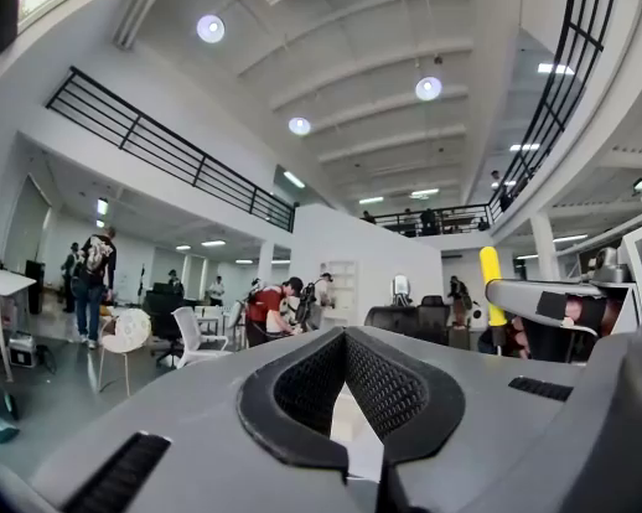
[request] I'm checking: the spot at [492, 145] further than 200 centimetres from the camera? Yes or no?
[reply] Yes.
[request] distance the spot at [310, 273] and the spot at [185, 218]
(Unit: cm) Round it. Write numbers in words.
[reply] Three hundred twenty-three centimetres.
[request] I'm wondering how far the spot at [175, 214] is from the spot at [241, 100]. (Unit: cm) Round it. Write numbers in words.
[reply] Three hundred sixteen centimetres.
